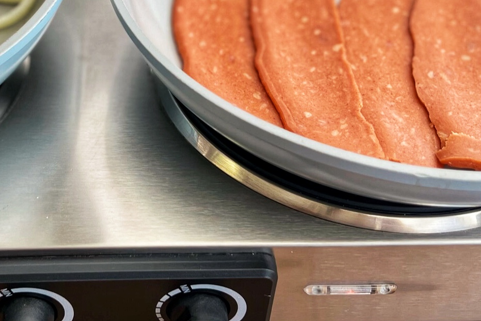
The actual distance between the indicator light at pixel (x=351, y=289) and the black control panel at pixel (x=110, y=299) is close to 0.116 meters.
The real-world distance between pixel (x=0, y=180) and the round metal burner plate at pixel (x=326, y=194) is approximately 0.159 meters.
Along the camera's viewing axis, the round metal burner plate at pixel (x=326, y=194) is 0.417 meters out.
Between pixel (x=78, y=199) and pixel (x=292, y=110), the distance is 0.120 meters.
